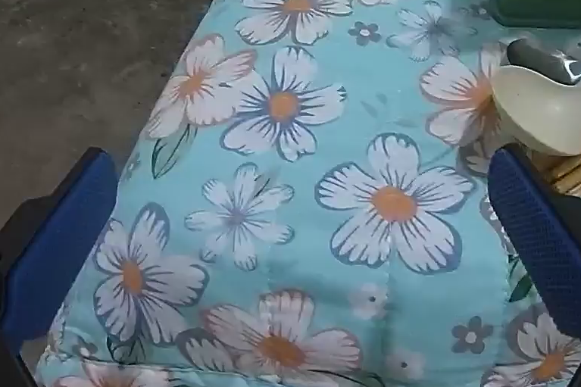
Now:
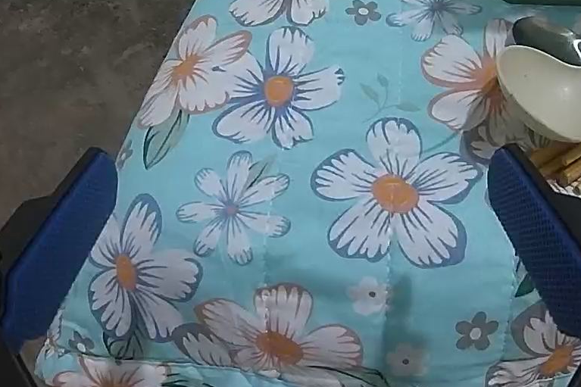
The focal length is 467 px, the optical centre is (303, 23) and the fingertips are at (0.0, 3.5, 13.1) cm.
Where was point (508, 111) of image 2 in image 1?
[502, 127]
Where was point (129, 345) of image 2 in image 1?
[133, 350]
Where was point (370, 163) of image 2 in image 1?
[370, 175]
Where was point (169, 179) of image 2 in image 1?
[177, 188]
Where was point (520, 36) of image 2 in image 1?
[514, 57]
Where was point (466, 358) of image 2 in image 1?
[461, 362]
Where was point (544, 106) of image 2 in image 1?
[536, 122]
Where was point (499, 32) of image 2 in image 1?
[494, 53]
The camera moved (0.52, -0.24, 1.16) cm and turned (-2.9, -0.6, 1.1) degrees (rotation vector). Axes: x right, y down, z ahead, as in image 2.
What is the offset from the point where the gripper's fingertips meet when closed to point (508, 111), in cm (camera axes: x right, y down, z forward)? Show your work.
Same point in image 1: (502, 127)
Lens distortion: too large to triangulate
Depth by eye ≈ 20.4 cm
Right of the camera ≈ 9.7 cm
Down from the camera ≈ 4.2 cm
From the fingertips = (right, down, depth) - fingertips = (9.7, 4.2, 20.4) - (0.0, 3.5, 13.1) = (9.7, 0.7, 7.3) cm
Between the fingers? no
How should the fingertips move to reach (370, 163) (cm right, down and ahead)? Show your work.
Same point in image 1: (370, 175)
Lens distortion: too large to triangulate
Depth by eye ≈ 19.7 cm
Right of the camera ≈ 2.9 cm
Down from the camera ≈ 6.1 cm
From the fingertips = (right, down, depth) - fingertips = (2.9, 6.1, 19.7) - (0.0, 3.5, 13.1) = (2.9, 2.6, 6.6) cm
Between the fingers? no
